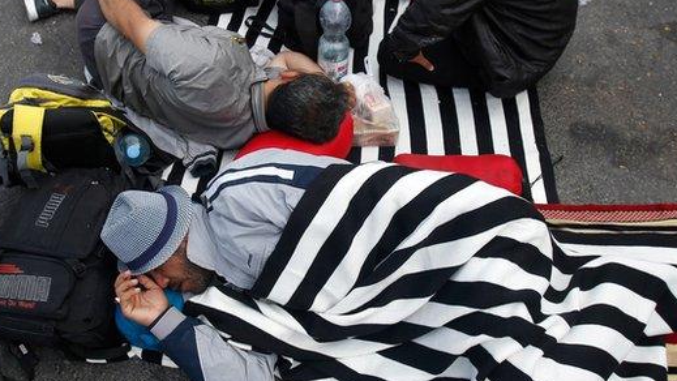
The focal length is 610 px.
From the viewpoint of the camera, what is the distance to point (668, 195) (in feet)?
10.9

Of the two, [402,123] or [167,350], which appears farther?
[402,123]

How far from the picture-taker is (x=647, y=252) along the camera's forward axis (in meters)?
2.93

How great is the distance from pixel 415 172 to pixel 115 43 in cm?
176

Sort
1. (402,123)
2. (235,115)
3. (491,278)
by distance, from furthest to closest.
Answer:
(402,123)
(235,115)
(491,278)

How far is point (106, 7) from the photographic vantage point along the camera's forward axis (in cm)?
311

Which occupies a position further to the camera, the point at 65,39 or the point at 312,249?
the point at 65,39

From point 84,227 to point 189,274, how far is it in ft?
1.68

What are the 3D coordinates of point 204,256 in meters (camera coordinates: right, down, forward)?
(-0.57, 0.28, 2.55)

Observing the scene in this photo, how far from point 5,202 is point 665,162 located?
3.56m

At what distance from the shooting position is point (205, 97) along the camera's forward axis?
2.92 metres

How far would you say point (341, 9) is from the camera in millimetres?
3436

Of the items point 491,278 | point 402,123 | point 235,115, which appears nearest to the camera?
point 491,278

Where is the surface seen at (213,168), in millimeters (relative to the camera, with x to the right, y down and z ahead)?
(-681, -117, 3273)

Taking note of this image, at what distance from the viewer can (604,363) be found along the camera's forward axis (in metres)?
2.43

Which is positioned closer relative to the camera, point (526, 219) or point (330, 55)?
point (526, 219)

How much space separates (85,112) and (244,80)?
79 centimetres

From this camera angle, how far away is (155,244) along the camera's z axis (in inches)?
96.6

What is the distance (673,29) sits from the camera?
413cm

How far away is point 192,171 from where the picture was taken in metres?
3.25

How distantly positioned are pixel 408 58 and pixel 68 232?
1986 millimetres

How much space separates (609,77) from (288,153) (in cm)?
222

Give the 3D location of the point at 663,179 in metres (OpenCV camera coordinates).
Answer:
(1.73, -0.06, 3.40)
